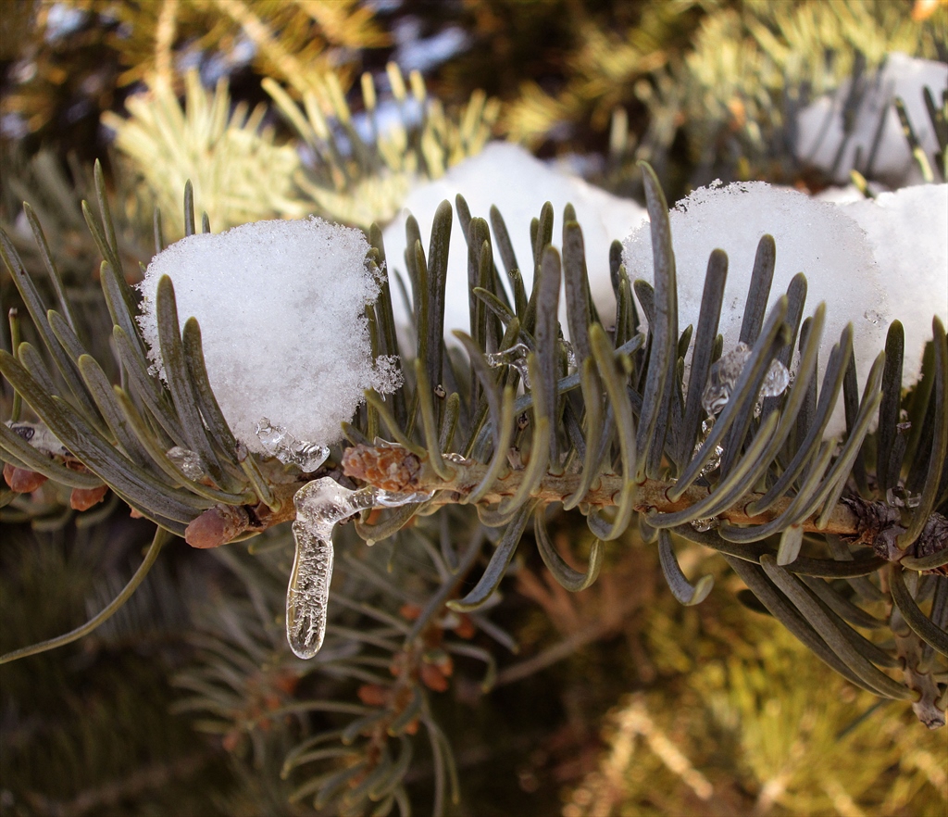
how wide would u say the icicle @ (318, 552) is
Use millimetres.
Approx. 5 mm

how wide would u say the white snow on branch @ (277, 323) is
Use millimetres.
Approx. 30 mm

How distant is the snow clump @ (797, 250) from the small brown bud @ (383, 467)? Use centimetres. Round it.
Approx. 6 cm

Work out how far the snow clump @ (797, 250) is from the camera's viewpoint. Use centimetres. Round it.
Approx. 13 cm

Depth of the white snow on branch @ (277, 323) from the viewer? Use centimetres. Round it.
Approx. 13 cm

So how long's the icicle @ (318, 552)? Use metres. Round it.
Approx. 0.02 m

